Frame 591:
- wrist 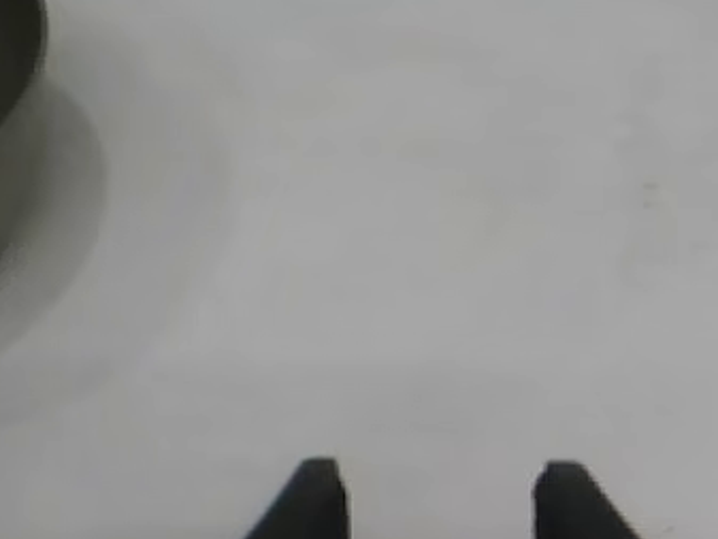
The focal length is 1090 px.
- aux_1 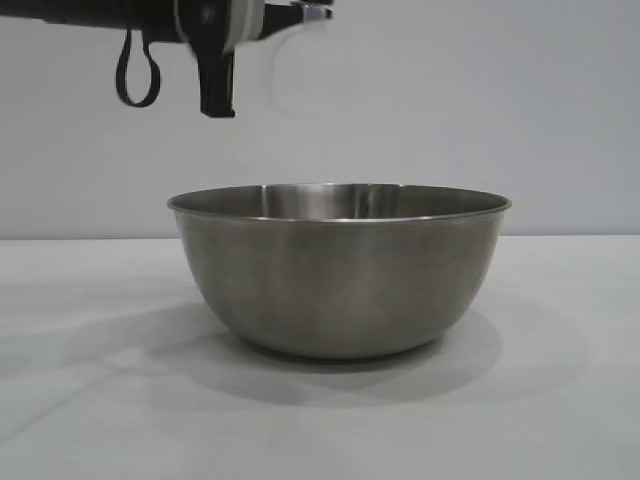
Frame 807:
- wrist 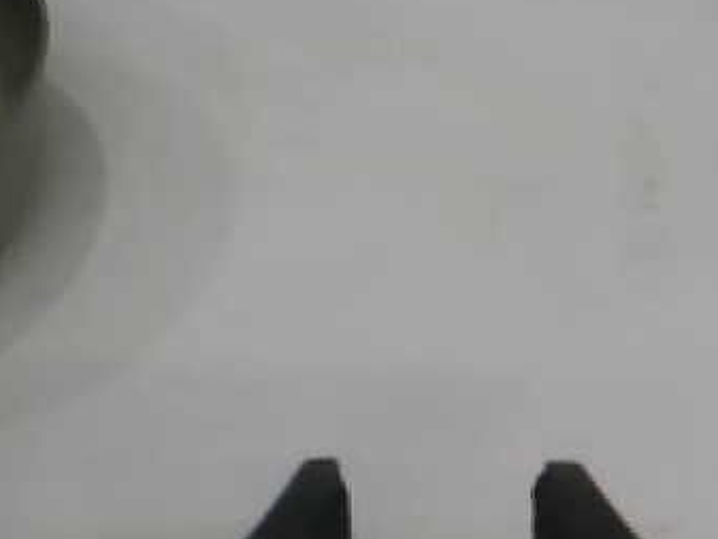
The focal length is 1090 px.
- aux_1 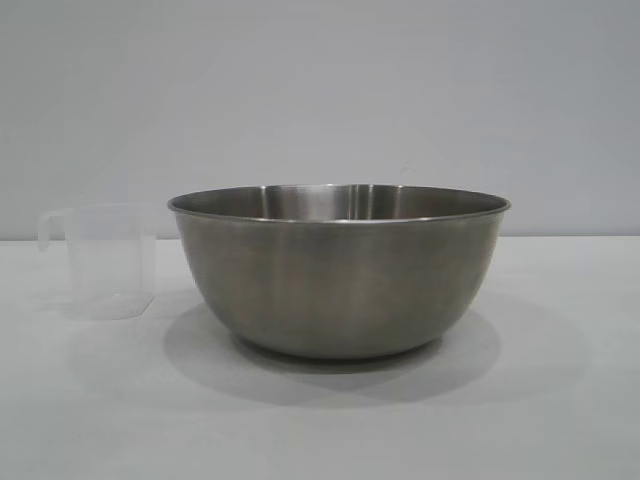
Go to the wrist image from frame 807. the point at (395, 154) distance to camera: 432 mm.
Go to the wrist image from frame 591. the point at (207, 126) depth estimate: 449 mm.
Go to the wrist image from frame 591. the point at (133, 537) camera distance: 343 mm.
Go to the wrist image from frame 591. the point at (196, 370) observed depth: 377 mm.
